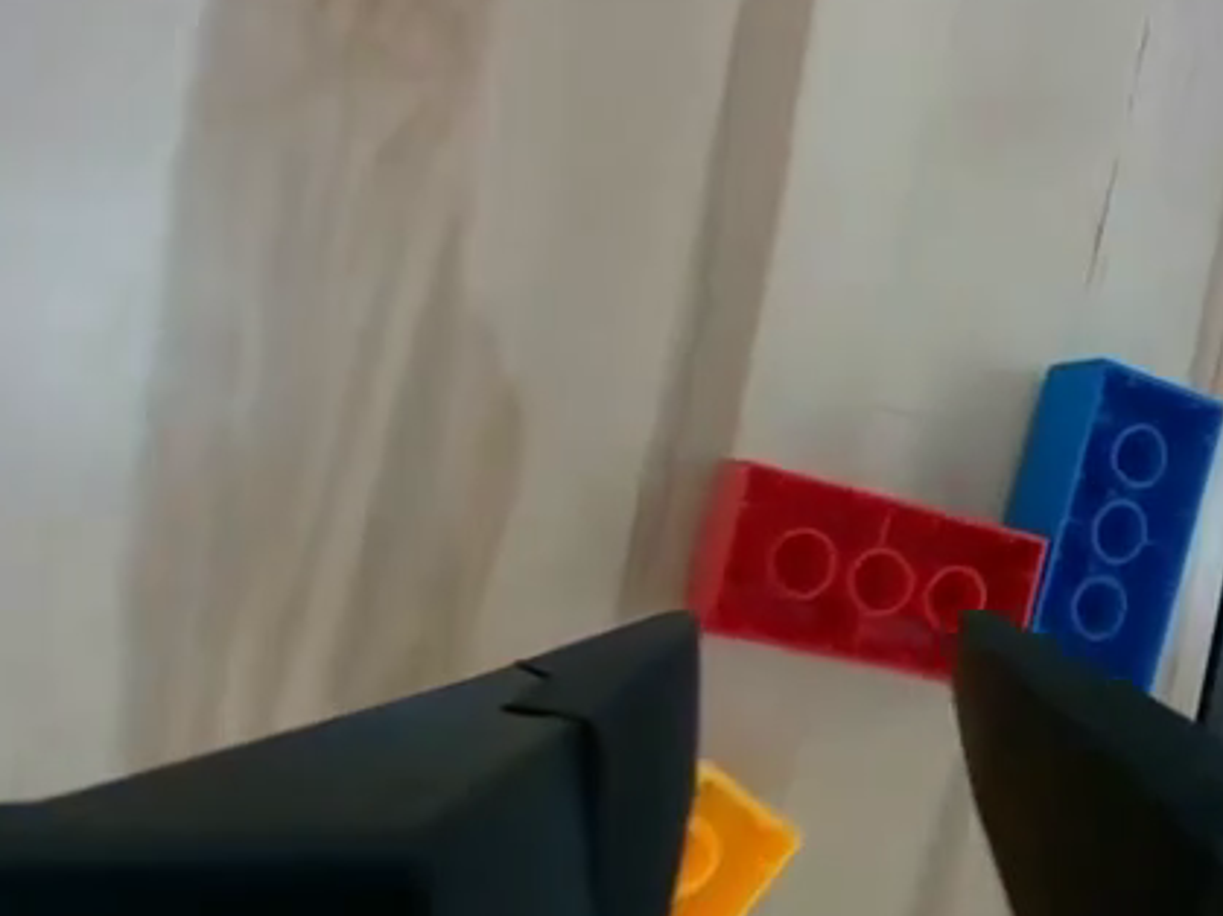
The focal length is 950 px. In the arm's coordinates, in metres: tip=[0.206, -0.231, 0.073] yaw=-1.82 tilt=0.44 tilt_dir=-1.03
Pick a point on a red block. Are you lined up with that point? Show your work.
Red block: pixel (842, 573)
Going straight down, the gripper lands at: (669, 570)
Error right in the image ≈ 0.029 m
Error up in the image ≈ 0.001 m
Image right, in the arm's axes = (cos(yaw), sin(yaw)) = (cos(-1.82), sin(-1.82)) = (-0.247, -0.969)
Image up, in the arm's axes = (-sin(yaw), cos(yaw)) = (0.969, -0.247)
Move = error right * image right + error up * image up = 0.029 * (-0.247, -0.969) + 0.001 * (0.969, -0.247) = (-0.006, -0.028) m
Target = tip + move = (0.206, -0.231) + (-0.006, -0.028) = (0.200, -0.259) m
Distance to move = sqrt((-0.006)^2 + (-0.028)^2) = 0.029 m
Lined up (within 0.02 m)? 0.029 >= 0.02, so no
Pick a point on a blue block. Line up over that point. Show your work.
Blue block: pixel (1122, 433)
Going straight down, the gripper lands at: (669, 570)
Error right in the image ≈ 0.091 m
Error up in the image ≈ 0.027 m
Image right, in the arm's axes = (cos(yaw), sin(yaw)) = (cos(-1.82), sin(-1.82)) = (-0.247, -0.969)
Image up, in the arm's axes = (-sin(yaw), cos(yaw)) = (0.969, -0.247)
Move = error right * image right + error up * image up = 0.091 * (-0.247, -0.969) + 0.027 * (0.969, -0.247) = (0.004, -0.095) m
Target = tip + move = (0.206, -0.231) + (0.004, -0.095) = (0.210, -0.326) m
Distance to move = sqrt(0.004^2 + (-0.095)^2) = 0.095 m
Lined up before the move (within 0.02 m)? 0.095 >= 0.02, so no
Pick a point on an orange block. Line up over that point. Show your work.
Orange block: pixel (739, 841)
Going straight down, the gripper lands at: (669, 570)
Error right in the image ≈ 0.009 m
Error up in the image ≈ -0.049 m
Image right, in the arm's axes = (cos(yaw), sin(yaw)) = (cos(-1.82), sin(-1.82)) = (-0.247, -0.969)
Image up, in the arm's axes = (-sin(yaw), cos(yaw)) = (0.969, -0.247)
Move = error right * image right + error up * image up = 0.009 * (-0.247, -0.969) + (-0.049) * (0.969, -0.247) = (-0.050, 0.003) m
Target = tip + move = (0.206, -0.231) + (-0.050, 0.003) = (0.156, -0.228) m
Distance to move = sqrt((-0.050)^2 + 0.003^2) = 0.050 m
Lined up before the move (within 0.02 m)? 0.050 >= 0.02, so no
